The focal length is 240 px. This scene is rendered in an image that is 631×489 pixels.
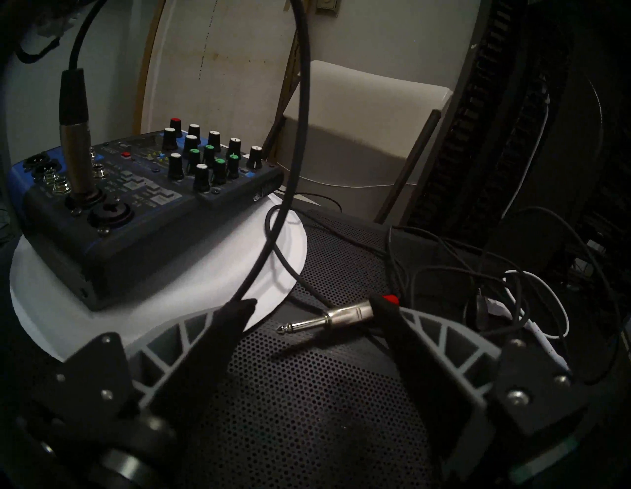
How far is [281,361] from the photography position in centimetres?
13.2

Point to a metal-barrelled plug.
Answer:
(73,136)

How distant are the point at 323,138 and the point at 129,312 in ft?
3.283

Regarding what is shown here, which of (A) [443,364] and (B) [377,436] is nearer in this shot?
(A) [443,364]

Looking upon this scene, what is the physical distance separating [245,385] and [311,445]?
0.044 m

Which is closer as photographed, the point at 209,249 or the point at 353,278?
the point at 209,249

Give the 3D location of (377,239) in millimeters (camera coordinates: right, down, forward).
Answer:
(70, 1, 254)

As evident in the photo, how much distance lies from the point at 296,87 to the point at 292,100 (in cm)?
4.4

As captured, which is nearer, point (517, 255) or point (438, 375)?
point (438, 375)

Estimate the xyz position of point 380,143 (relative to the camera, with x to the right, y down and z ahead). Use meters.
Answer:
(0.189, -0.264, 0.649)

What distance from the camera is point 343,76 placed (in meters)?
0.690

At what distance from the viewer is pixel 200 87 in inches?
32.88

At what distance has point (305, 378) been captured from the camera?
0.125m

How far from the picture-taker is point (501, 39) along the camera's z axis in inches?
22.53

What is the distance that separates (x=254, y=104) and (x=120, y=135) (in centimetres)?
80.8

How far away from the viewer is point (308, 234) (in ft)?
0.773

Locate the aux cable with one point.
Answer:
[345,316]

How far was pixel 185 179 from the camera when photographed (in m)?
0.170

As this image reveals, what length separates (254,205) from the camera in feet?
0.743
